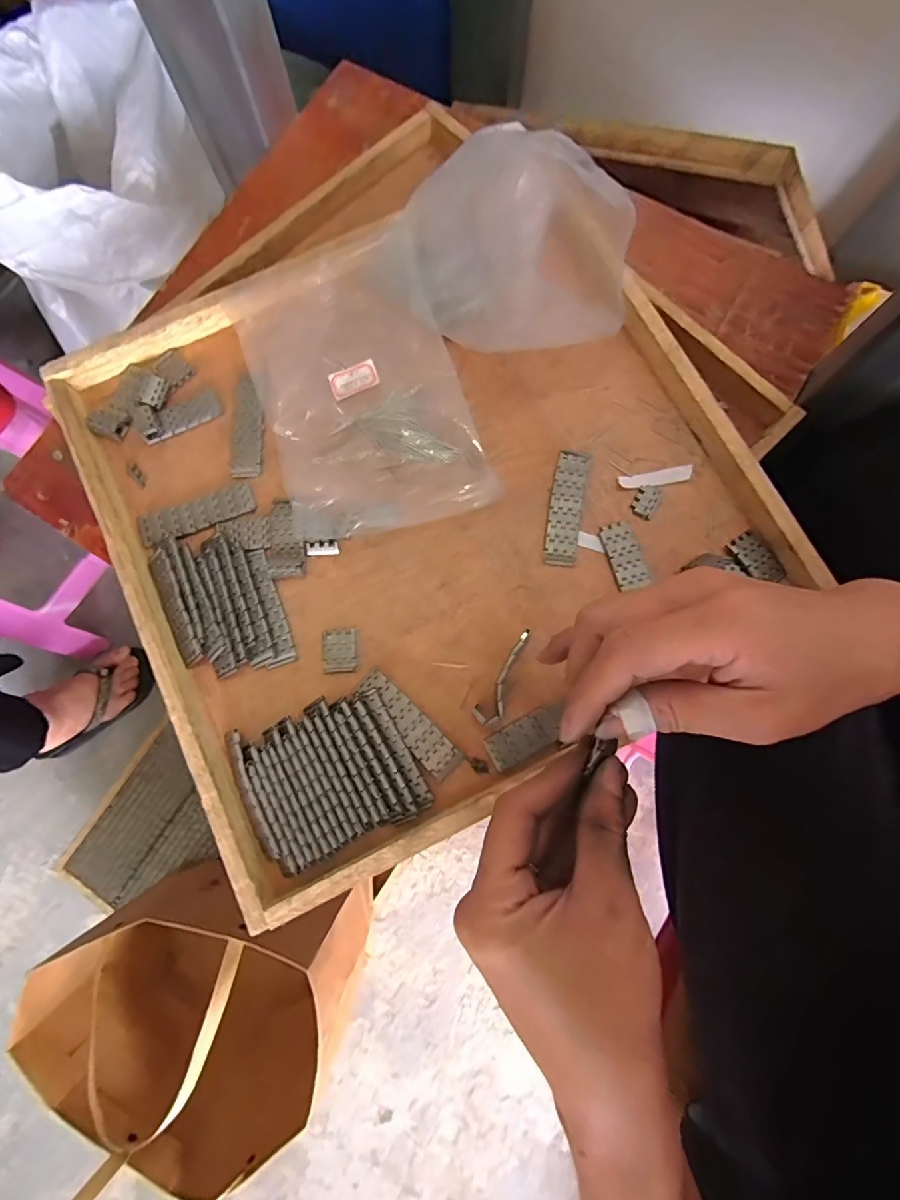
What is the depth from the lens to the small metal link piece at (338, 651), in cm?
33.4
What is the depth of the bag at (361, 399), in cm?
35.9
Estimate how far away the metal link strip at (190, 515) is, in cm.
35.4
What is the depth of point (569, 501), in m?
0.342
